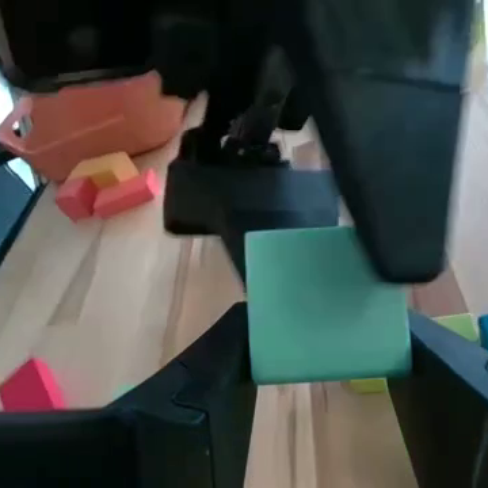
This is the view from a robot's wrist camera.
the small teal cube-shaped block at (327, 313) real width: 0.03m
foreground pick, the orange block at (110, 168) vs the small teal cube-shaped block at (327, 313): The small teal cube-shaped block
